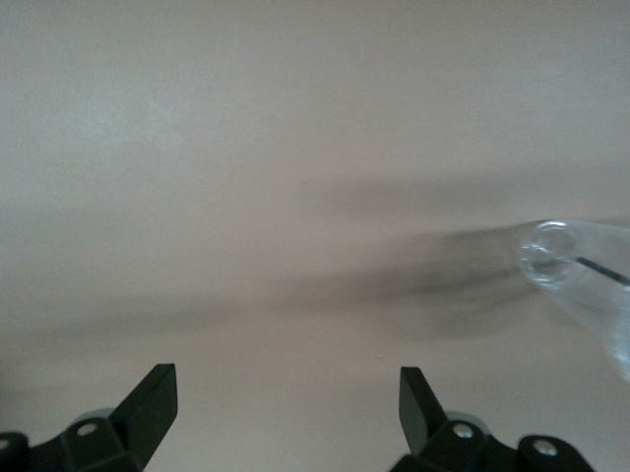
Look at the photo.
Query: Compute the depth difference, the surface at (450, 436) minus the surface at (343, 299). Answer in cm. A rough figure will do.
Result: approximately -25 cm
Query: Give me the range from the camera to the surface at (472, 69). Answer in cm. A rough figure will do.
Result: approximately 31 cm
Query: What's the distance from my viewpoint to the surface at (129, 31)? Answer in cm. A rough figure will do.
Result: approximately 30 cm
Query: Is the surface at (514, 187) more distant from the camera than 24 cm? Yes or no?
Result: yes
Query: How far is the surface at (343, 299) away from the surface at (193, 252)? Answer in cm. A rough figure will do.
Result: approximately 14 cm
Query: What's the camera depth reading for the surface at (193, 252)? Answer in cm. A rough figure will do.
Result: approximately 34 cm
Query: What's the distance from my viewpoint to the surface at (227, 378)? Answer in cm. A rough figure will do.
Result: approximately 37 cm
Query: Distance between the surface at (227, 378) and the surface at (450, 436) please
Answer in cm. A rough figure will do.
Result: approximately 30 cm
